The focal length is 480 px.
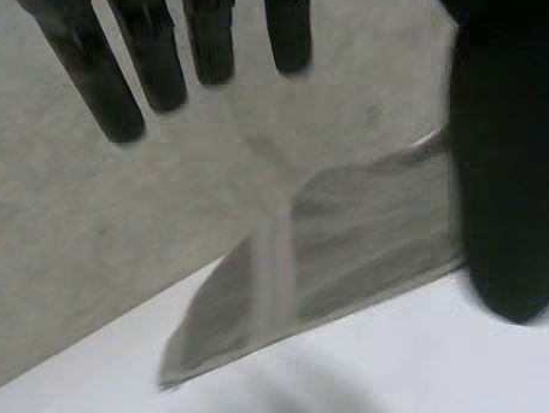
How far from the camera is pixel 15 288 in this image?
0.550 m

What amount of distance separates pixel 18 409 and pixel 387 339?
0.366 m

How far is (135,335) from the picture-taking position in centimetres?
47.7

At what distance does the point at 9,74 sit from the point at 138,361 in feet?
1.189

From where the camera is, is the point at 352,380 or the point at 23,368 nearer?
the point at 352,380

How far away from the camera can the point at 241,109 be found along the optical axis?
0.648 m

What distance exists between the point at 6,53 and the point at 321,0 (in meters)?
0.415

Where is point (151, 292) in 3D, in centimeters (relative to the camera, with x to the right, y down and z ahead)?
(-15.5, 11.0, 60.3)

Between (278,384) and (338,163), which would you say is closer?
(278,384)

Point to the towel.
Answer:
[357,244]

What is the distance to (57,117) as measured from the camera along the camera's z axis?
565 mm

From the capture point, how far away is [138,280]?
600 millimetres

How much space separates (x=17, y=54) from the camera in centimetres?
54.9

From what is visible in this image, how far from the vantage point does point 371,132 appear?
725 millimetres

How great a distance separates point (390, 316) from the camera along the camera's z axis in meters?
0.278

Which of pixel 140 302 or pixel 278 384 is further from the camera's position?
pixel 140 302

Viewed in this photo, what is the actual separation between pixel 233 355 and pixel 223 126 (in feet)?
1.239

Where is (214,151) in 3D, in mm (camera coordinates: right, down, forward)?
(-79, -72, 634)
